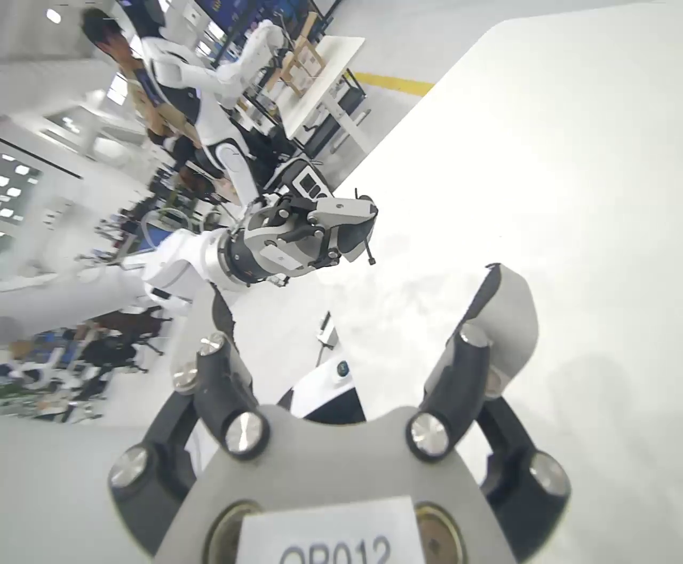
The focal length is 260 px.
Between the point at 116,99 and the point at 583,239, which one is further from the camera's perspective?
the point at 116,99

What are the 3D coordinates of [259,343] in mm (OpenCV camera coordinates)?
(-624, 554, 1750)

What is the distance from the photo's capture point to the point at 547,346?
226 millimetres

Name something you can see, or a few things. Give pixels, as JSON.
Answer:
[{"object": "zip tie", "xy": [370, 251]}]

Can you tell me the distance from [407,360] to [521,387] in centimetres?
11.6

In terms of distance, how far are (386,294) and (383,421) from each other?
31.2 cm

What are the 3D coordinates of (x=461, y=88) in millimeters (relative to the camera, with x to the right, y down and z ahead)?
(218, -334, 449)

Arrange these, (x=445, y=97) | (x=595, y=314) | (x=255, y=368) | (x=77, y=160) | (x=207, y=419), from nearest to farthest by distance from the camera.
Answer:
(x=207, y=419)
(x=595, y=314)
(x=445, y=97)
(x=255, y=368)
(x=77, y=160)

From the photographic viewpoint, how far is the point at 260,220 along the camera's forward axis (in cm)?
22.0

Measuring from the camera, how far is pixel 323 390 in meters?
0.75

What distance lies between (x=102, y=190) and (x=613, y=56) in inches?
246.00

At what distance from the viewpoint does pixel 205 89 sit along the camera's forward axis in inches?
49.55

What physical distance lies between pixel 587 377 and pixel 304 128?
2.94 m

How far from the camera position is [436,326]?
300 mm

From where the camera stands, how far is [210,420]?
0.212ft

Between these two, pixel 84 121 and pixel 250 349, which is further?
pixel 84 121

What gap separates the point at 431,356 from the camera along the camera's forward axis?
0.29 metres

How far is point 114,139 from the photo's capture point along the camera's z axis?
13.925ft
